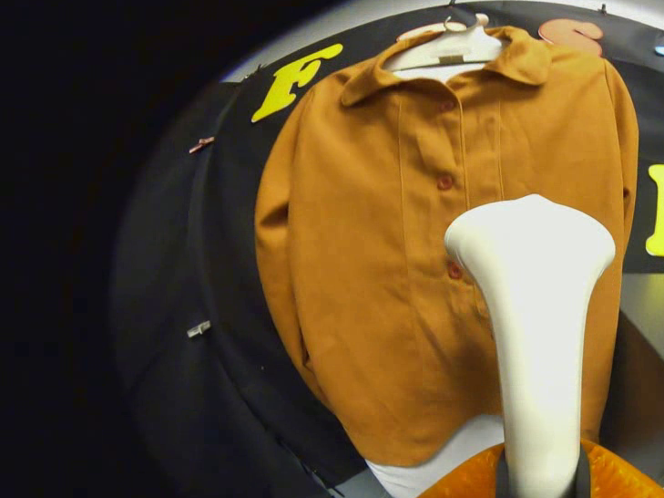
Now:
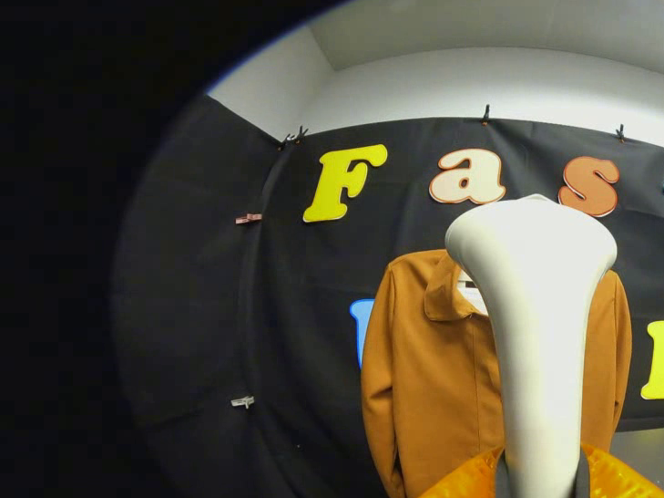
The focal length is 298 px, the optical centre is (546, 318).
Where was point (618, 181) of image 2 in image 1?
[602, 38]
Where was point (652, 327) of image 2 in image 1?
[655, 171]
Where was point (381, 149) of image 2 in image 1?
[336, 46]
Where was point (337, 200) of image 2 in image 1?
[286, 93]
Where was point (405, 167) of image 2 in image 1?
[362, 53]
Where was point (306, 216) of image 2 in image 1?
[254, 117]
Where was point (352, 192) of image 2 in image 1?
[302, 83]
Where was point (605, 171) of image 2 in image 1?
[586, 29]
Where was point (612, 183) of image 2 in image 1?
[596, 39]
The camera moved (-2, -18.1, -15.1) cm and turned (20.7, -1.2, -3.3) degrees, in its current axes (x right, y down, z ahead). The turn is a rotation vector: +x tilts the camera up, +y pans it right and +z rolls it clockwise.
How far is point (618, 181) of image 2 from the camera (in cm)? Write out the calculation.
Match in image 1: (602, 38)
Lens distortion: too large to triangulate
Depth ≈ 88.1 cm
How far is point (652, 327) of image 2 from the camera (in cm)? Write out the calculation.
Match in image 1: (655, 171)
Lens distortion: too large to triangulate
Depth ≈ 93.5 cm
